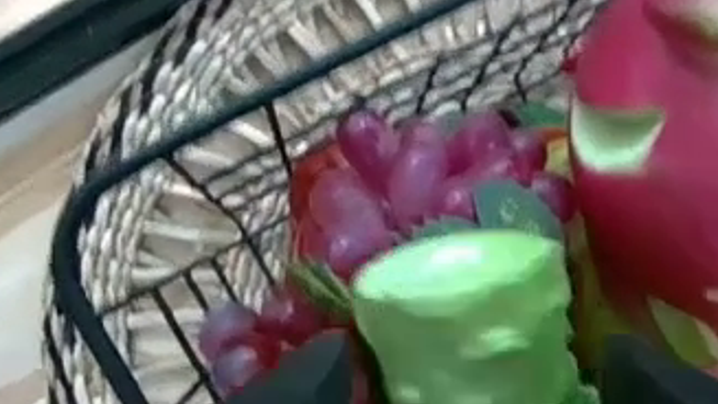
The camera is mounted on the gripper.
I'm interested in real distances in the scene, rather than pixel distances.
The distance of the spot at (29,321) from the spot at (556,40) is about 0.237 m.
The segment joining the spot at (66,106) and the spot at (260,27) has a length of 0.079 m.
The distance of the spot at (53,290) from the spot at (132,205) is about 0.043 m.
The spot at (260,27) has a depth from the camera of 0.286 m.
